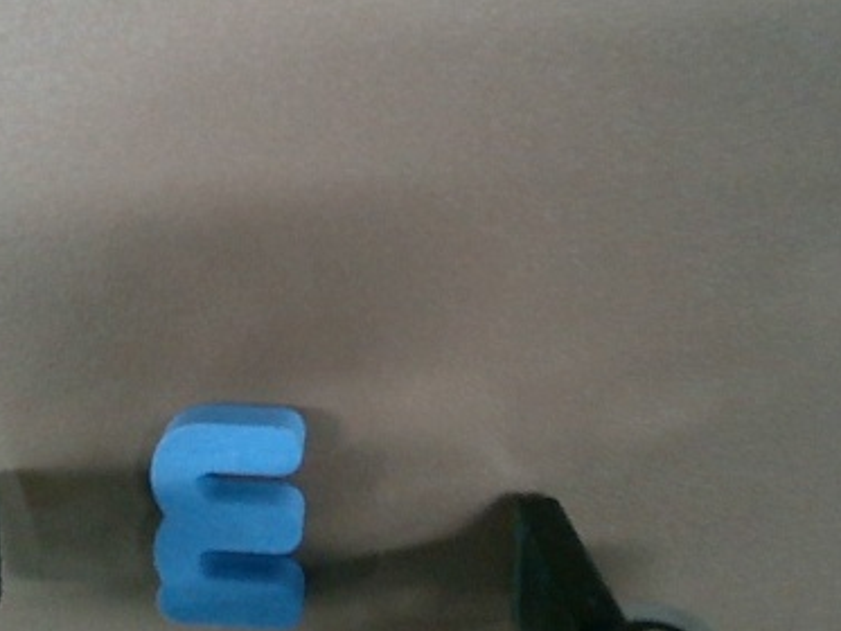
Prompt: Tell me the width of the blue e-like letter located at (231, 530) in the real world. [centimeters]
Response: Somewhere near 2.2 cm.

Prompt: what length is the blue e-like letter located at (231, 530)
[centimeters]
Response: About 3.7 cm, I think.

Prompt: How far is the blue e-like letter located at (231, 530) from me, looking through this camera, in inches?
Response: 5.4 in from the camera.

